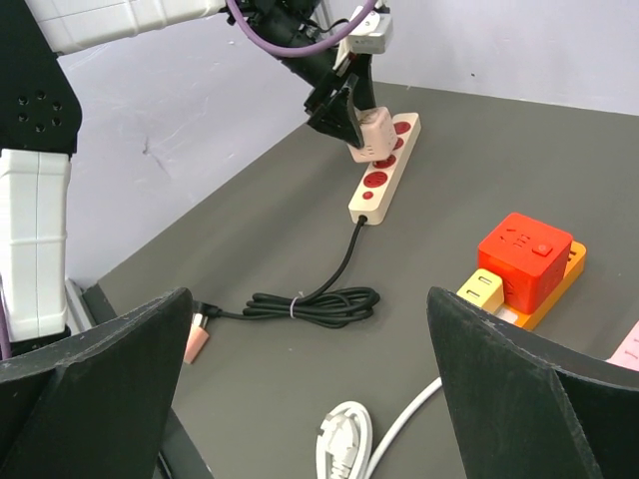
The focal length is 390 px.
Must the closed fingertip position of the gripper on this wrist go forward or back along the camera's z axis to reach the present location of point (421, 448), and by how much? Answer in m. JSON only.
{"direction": "forward", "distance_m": 0.195}

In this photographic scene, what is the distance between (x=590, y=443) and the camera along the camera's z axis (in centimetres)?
6.2

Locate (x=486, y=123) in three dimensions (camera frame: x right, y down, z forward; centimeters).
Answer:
(27.5, -19.7, 64.0)

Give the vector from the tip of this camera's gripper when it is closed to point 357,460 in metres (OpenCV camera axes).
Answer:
(0.037, 0.166, 0.182)

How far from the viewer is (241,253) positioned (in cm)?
61.0

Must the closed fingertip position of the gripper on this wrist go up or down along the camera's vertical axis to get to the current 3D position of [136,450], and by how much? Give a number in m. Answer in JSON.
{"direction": "down", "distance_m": 0.035}

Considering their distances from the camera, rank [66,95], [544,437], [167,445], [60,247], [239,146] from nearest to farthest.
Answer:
1. [544,437]
2. [66,95]
3. [60,247]
4. [167,445]
5. [239,146]

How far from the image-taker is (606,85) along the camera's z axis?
54.8 cm

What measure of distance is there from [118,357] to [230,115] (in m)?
0.782

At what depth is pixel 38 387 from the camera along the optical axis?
6.7cm

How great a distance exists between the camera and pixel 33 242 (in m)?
0.379

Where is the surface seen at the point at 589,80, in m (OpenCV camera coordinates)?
(0.391, -0.235, 0.560)

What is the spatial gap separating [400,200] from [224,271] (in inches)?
11.26

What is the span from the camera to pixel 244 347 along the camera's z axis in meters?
0.483

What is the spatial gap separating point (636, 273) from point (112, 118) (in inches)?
30.57

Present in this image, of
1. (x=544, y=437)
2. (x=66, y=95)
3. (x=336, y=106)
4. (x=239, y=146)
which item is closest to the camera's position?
(x=544, y=437)

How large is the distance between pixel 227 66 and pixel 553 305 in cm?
69.4

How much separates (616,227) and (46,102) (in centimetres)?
58.7

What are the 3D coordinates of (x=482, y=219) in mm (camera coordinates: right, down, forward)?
(210, -31, 502)

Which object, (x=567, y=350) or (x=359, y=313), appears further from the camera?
(x=359, y=313)

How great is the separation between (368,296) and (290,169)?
0.364m

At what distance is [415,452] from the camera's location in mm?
343

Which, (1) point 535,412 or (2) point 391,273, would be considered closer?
(1) point 535,412

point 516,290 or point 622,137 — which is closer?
point 516,290

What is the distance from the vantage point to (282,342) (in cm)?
47.1

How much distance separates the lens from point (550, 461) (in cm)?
7.2

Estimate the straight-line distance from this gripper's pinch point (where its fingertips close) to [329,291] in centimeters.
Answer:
33.5
